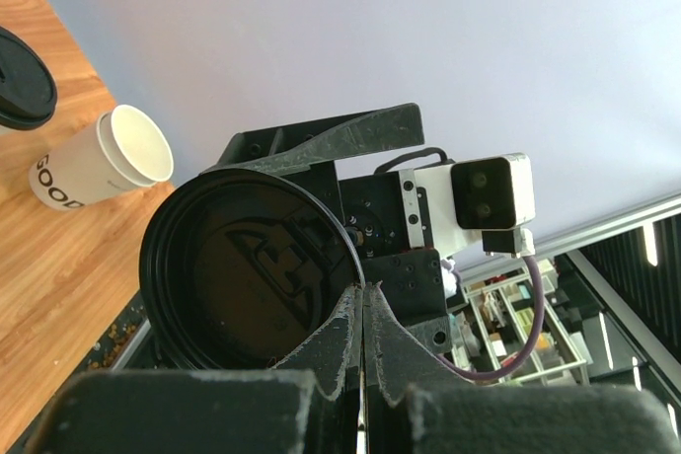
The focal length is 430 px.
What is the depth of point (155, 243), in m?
0.158
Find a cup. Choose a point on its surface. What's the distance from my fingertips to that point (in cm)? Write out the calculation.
Where the fingertips would meet: pixel (362, 291), depth ~ 14.9 cm
Cup: pixel (113, 160), depth ~ 43.0 cm
Ahead = object depth - fingertip depth = 43.0 - 14.9 = 28.1 cm
Right of the fingertips ~ -25.5 cm
Down from the fingertips ~ -9.9 cm
Straight-line distance = sqrt(ahead**2 + right**2 + down**2) = sqrt(28.1**2 + (-25.5)**2 + (-9.9)**2) = 39.2 cm
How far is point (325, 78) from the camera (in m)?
0.698
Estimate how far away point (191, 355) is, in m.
0.167
